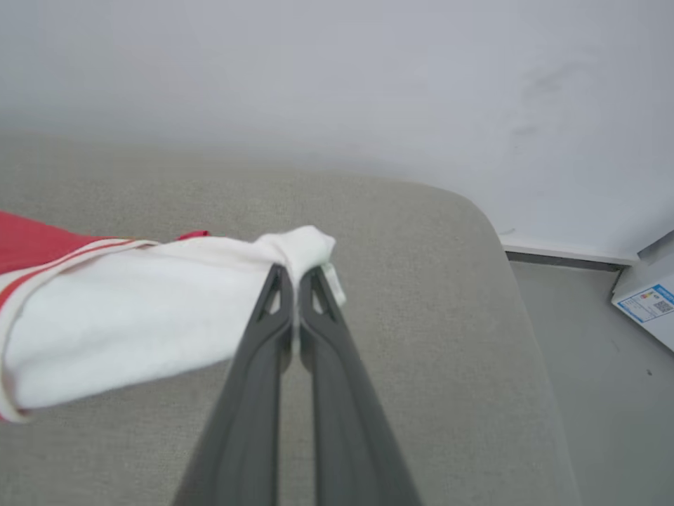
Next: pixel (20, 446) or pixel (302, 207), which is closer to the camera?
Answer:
Pixel (20, 446).
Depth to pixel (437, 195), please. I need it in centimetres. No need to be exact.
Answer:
49 cm.
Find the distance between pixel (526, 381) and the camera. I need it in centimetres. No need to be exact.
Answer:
37 cm.
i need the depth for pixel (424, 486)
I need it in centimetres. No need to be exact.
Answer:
29 cm.
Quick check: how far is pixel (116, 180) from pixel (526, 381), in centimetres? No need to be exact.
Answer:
50 cm.
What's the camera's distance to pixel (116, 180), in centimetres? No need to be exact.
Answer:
38 cm.
